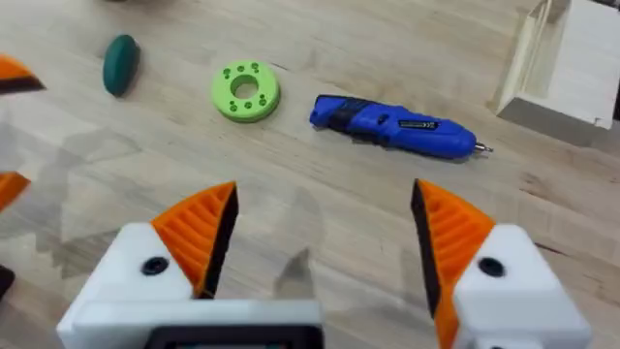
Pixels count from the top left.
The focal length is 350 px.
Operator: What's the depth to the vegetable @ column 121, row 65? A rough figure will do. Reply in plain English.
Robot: Depth: 478 mm.
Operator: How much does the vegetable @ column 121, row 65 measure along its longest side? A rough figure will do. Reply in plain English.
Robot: Approximately 88 mm.
